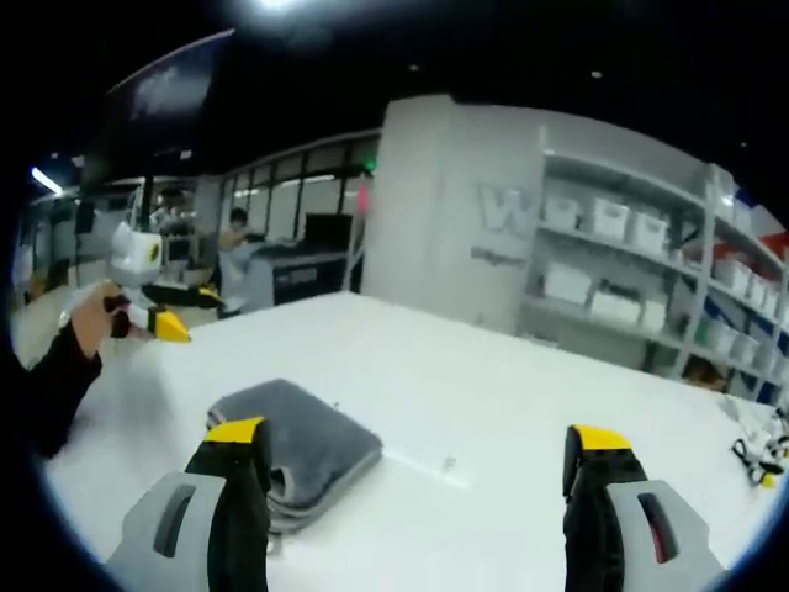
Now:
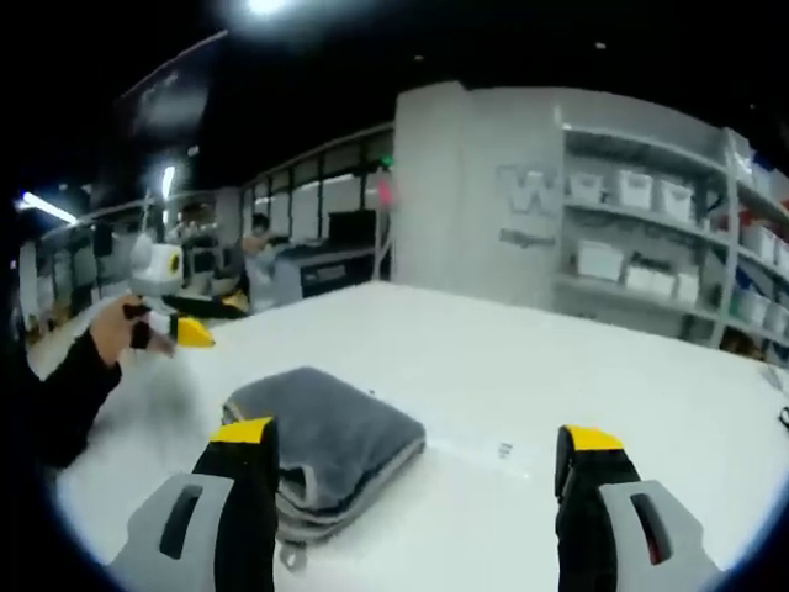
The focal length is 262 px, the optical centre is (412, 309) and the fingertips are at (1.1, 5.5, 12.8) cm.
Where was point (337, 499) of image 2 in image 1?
[308, 496]
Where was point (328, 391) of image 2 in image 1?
[300, 402]
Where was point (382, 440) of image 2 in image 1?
[346, 448]
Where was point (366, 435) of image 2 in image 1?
[333, 443]
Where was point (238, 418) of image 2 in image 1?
[222, 421]
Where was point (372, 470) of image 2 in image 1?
[338, 473]
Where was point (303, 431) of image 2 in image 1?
[281, 436]
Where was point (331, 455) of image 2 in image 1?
[304, 459]
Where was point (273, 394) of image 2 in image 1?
[253, 402]
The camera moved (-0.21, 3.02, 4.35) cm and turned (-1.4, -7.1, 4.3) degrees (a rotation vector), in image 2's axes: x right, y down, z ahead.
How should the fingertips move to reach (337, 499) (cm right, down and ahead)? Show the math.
Same point in image 1: (308, 496)
Lens distortion: too large to triangulate
Depth by eye ~ 15.1 cm
Right of the camera ~ -5.6 cm
Down from the camera ~ 14.2 cm
Offset = (right, down, depth) - fingertips = (-5.6, 14.2, 15.1) - (1.1, 5.5, 12.8) = (-6.7, 8.7, 2.3) cm
Between the fingers? no
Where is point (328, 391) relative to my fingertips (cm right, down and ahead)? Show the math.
Same point in image 1: (300, 402)
Lens distortion: too large to triangulate
Depth by eye ~ 27.8 cm
Right of the camera ~ -9.6 cm
Down from the camera ~ 9.4 cm
Offset = (right, down, depth) - fingertips = (-9.6, 9.4, 27.8) - (1.1, 5.5, 12.8) = (-10.7, 3.9, 15.0) cm
Between the fingers? no
